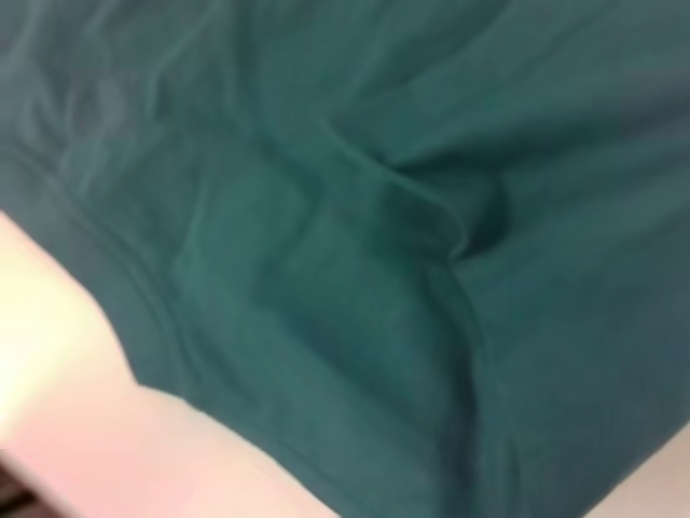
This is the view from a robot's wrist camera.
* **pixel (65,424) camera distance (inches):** 11.2
